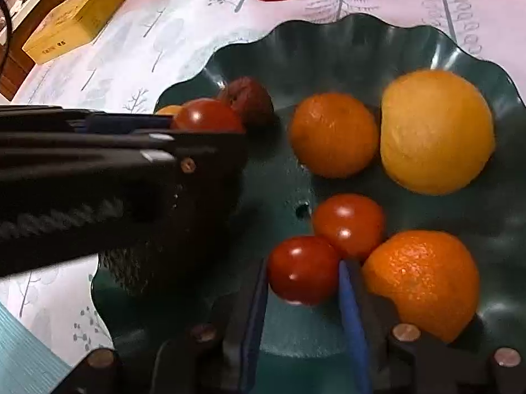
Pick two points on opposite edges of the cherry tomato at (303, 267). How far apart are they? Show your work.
Actual size ≈ 2.5 cm
Edges: (303, 236), (303, 304)
Size in the image = 304 - 236 = 68 px
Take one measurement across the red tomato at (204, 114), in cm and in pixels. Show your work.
Actual size ≈ 2.9 cm
Edges: (176, 114), (238, 116)
Size in the image = √((238 - 176)² + (116 - 114)²) = 62 px
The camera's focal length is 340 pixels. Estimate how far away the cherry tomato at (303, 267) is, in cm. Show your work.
Depth = focal length · actual size / size in the image = 340 · 2.5 / 68 = 12.5 cm
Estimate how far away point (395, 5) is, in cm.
23.0
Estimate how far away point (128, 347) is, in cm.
13.7
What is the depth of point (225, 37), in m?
0.268
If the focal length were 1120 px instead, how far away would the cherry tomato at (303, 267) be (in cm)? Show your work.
Depth = focal length · actual size / size in the image = 1120 · 2.5 / 68 = 41.2 cm
